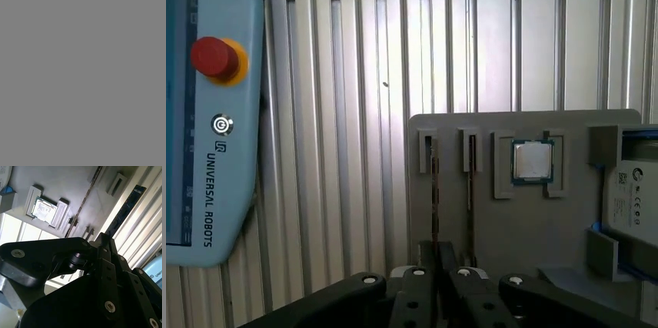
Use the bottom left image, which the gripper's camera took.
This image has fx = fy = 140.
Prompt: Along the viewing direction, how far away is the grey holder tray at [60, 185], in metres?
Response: Roughly 0.228 metres.

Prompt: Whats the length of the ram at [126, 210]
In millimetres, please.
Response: Roughly 60 millimetres.

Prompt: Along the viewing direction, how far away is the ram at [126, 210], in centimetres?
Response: Roughly 14.0 centimetres.

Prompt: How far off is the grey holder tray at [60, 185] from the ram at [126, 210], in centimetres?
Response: Roughly 14.6 centimetres.

